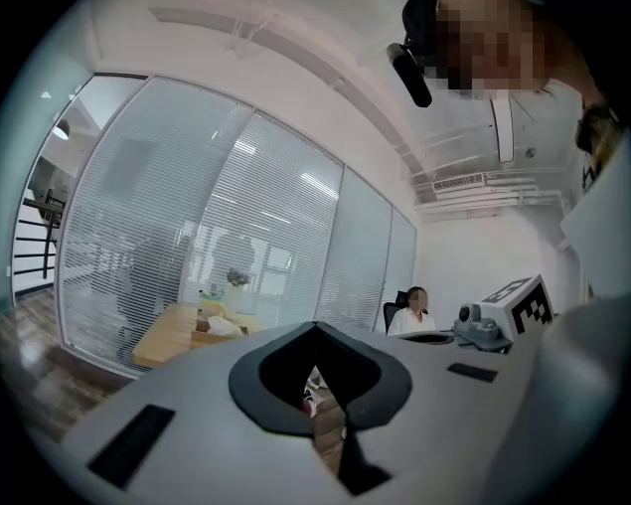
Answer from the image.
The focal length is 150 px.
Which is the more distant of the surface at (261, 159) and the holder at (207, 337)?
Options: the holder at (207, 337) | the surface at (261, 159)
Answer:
the surface at (261, 159)
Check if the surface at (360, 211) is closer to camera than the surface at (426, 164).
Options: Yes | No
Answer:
Yes
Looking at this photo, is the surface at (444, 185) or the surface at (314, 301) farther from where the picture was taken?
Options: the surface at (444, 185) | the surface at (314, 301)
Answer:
the surface at (444, 185)
